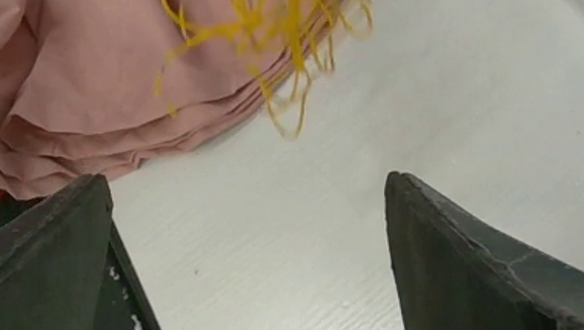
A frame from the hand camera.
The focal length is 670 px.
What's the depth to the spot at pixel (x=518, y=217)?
It's 30.7 cm away.
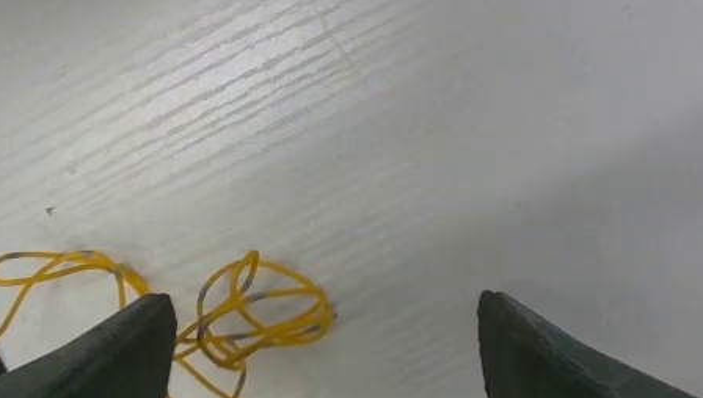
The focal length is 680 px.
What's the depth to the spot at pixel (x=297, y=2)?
It's 17.2 cm away.
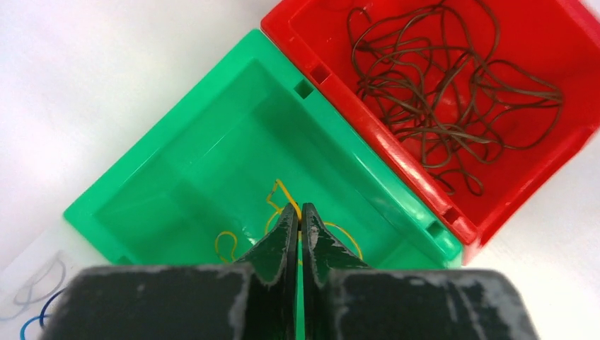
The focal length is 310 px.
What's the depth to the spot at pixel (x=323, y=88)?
It's 13.6 cm away.
